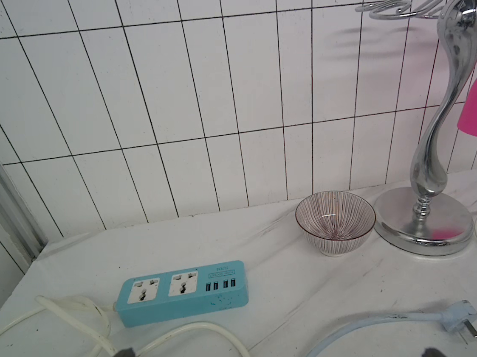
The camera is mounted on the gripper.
1. Need the power strip located at (172, 295)'s length.
About 15.5 centimetres
2. How far is the plug located at (461, 314) from where the picture was taken?
About 32.0 centimetres
